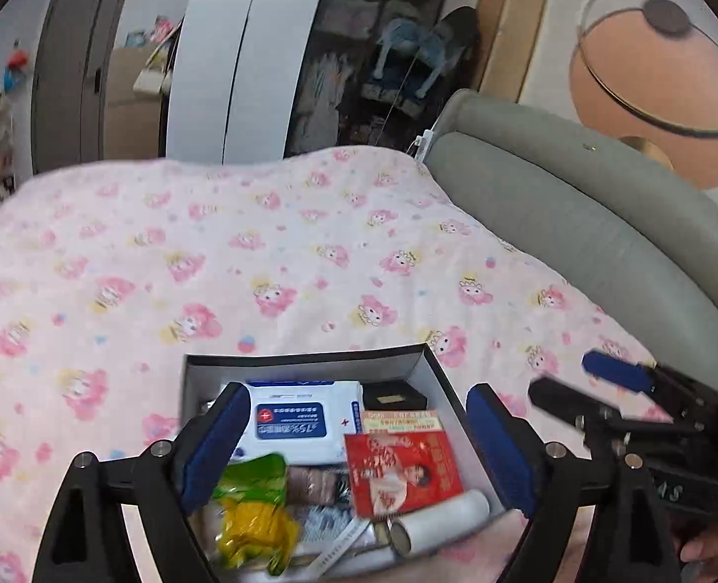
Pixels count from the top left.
Checking the red packet at (x=404, y=465) against the bed at (x=268, y=257), the one with less depth is the red packet.
The depth of the wipes pack at (x=303, y=417) is 304 millimeters.
The distance from the camera to the box at (x=424, y=371) is 387 millimeters.
Going straight from the red packet at (x=404, y=465) to the dark case at (x=393, y=396) covers 100 millimeters.
The distance between the lens and the green-yellow wrapper at (x=253, y=506) is 200 millimeters.
The depth of the white tube at (x=439, y=524) is 222 millimeters.
From the viewpoint of this photo, the surface at (x=364, y=395) is 364 millimeters away.
